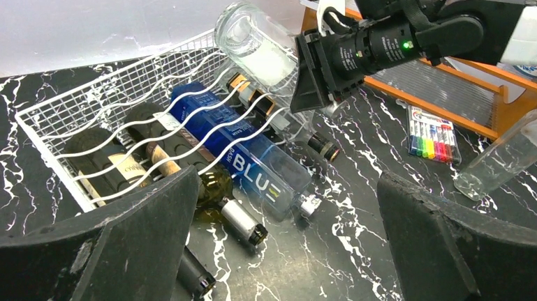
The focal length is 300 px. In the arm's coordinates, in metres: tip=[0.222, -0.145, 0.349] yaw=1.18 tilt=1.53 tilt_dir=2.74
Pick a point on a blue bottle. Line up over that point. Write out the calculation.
Blue bottle: at (270, 175)
Where the gripper would land: (249, 296)
Gap right in the picture ≈ 0.016 m
Gap up in the picture ≈ 0.151 m
Picture right, in the arm's axes = (cos(yaw), sin(yaw)) = (cos(1.18), sin(1.18)) = (0.381, 0.925)
Picture up, in the arm's axes = (-sin(yaw), cos(yaw)) = (-0.925, 0.381)
Move = gap right × picture right + gap up × picture up = 0.016 × (0.381, 0.925) + 0.151 × (-0.925, 0.381) = (-0.134, 0.072) m
New position = tip + move = (0.222, -0.145) + (-0.134, 0.072) = (0.088, -0.073) m
Length of the move = √((-0.134)² + 0.072²) = 0.152 m
Lined up already (within 0.02 m)? 0.152 ≥ 0.02, so no
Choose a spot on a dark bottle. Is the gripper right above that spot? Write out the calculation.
Dark bottle: at (103, 185)
Where the gripper would land: (249, 296)
Gap right in the picture ≈ -0.210 m
Gap up in the picture ≈ 0.115 m
Picture right, in the arm's axes = (cos(yaw), sin(yaw)) = (cos(1.18), sin(1.18)) = (0.381, 0.925)
Picture up, in the arm's axes = (-sin(yaw), cos(yaw)) = (-0.925, 0.381)
Move = gap right × picture right + gap up × picture up = -0.210 × (0.381, 0.925) + 0.115 × (-0.925, 0.381) = (-0.186, -0.150) m
New position = tip + move = (0.222, -0.145) + (-0.186, -0.150) = (0.036, -0.295) m
Length of the move = √((-0.186)² + (-0.150)²) = 0.239 m
Lined up (within 0.02 m)? 0.239 ≥ 0.02, so no
